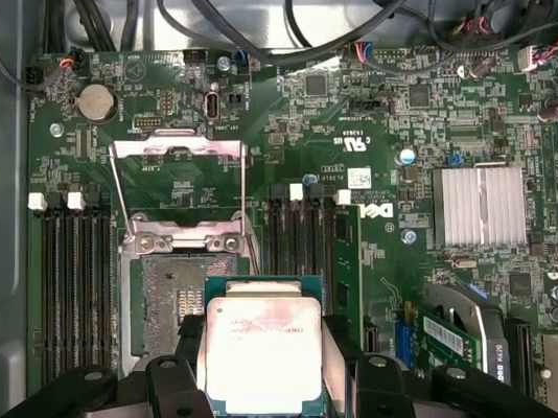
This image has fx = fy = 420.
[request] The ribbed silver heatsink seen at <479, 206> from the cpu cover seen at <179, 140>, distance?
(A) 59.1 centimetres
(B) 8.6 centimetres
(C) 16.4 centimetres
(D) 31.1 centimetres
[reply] (C)
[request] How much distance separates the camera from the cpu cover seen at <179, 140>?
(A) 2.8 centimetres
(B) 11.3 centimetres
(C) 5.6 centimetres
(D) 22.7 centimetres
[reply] (D)
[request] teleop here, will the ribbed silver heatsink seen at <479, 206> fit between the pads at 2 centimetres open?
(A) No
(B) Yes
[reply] (A)
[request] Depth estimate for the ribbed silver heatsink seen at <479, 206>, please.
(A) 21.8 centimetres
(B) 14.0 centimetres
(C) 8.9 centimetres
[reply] (A)
